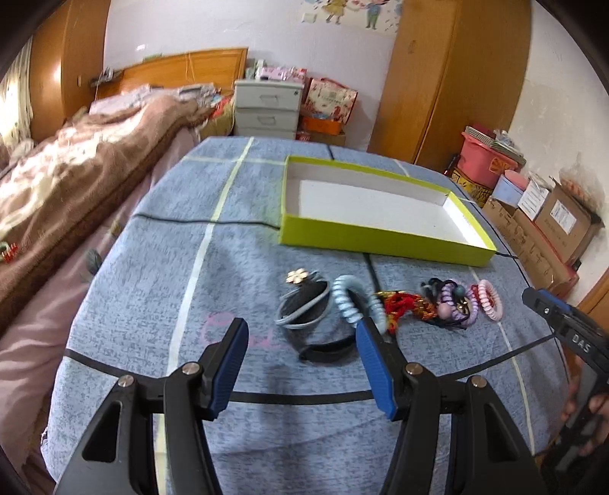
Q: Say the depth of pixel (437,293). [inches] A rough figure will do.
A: About 7 inches.
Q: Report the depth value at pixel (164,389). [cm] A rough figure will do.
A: The depth is 6 centimetres.
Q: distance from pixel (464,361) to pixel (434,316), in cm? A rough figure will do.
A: I'd say 5 centimetres.
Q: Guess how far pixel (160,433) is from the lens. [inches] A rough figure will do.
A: It's about 4 inches away.
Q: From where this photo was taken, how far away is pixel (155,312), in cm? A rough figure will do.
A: Maybe 15 centimetres.
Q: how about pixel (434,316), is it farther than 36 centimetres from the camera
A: nope
